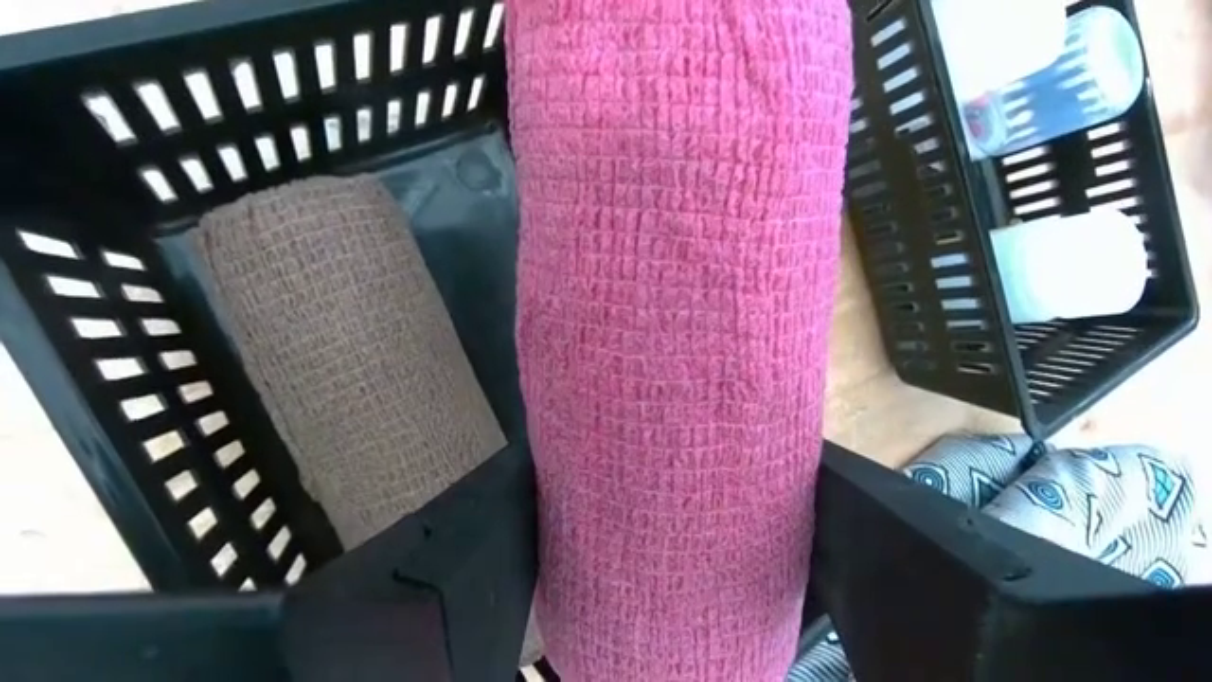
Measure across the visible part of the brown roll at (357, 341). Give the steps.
Actual size ≈ 3.8 cm
Edge pixels: (257, 391), (442, 300)
Size in the image = sqrt((442 - 257)^2 + (391 - 300)^2) = 206 px
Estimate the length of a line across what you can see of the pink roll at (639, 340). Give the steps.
Actual size ≈ 4.1 cm
Edge pixels: (517, 340), (826, 340)
Size in the image = 826 - 517 = 309 px
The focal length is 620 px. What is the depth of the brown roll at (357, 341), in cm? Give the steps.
Distance from the camera = focal length * actual size / size in the image = 620 * 3.8 / 206 = 11.4 cm
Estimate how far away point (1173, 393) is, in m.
0.327
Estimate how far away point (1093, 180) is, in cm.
23.3
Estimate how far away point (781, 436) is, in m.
0.079
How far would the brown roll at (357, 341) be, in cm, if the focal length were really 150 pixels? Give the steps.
Distance from the camera = focal length * actual size / size in the image = 150 * 3.8 / 206 = 2.8 cm
